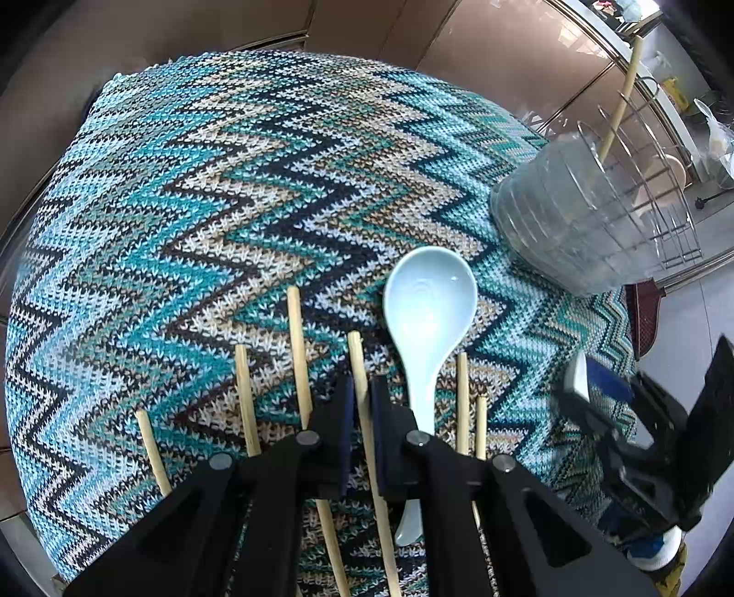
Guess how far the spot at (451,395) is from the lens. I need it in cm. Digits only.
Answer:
13.6
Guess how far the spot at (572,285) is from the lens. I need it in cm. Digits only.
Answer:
17.9
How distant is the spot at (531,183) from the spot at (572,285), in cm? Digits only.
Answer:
9.4
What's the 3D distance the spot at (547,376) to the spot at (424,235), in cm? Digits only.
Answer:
12.9
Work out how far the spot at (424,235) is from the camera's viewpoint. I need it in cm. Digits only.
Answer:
15.4
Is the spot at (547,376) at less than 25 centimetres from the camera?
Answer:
Yes
